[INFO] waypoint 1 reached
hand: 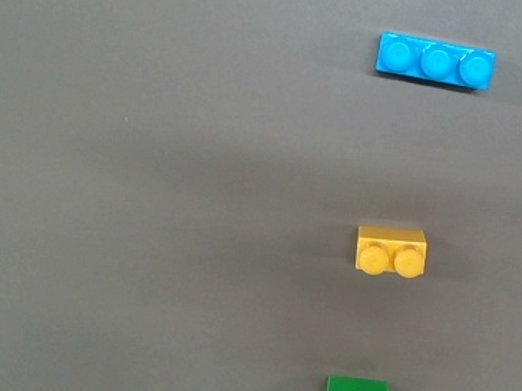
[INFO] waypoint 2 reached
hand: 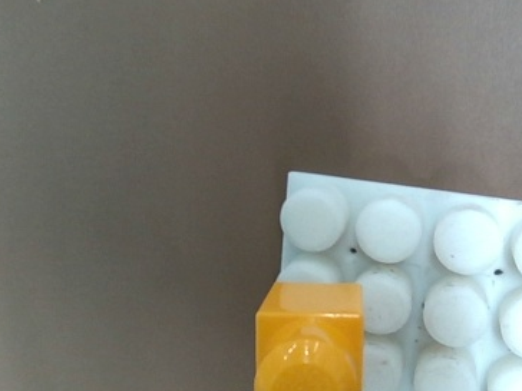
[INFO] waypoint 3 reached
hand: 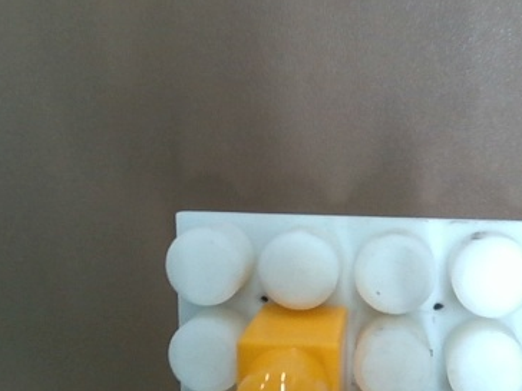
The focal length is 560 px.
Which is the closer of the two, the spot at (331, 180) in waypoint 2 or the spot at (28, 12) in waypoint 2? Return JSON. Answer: {"result": "spot at (331, 180) in waypoint 2"}
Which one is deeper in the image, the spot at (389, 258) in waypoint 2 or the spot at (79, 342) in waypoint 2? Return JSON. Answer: {"result": "spot at (79, 342) in waypoint 2"}
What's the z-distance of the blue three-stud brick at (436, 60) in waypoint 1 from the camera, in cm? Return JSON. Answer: {"result_cm": 43.2}
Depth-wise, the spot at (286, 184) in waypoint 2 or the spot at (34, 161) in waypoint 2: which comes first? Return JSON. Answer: {"result": "spot at (286, 184) in waypoint 2"}
